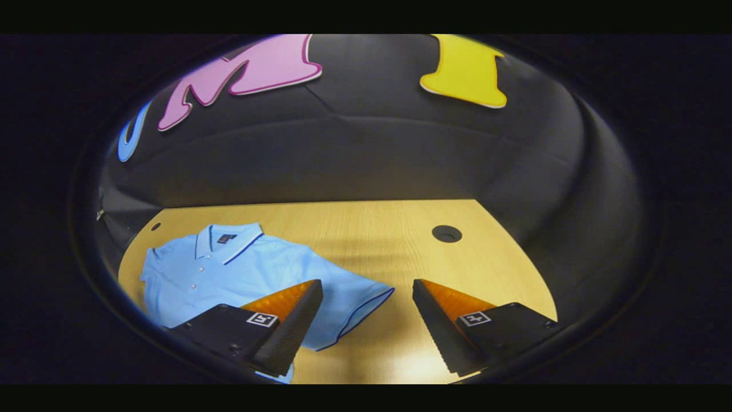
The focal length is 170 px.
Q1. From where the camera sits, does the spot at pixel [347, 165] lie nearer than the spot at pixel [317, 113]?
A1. No.

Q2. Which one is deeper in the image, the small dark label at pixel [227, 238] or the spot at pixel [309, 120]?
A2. small dark label at pixel [227, 238]

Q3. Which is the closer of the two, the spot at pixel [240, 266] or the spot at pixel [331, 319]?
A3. spot at pixel [331, 319]

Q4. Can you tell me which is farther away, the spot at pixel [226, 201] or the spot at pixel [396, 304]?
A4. spot at pixel [226, 201]

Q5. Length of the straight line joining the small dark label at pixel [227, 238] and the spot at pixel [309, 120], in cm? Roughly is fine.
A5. 32

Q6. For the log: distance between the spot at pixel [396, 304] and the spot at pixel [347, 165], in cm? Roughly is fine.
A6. 29

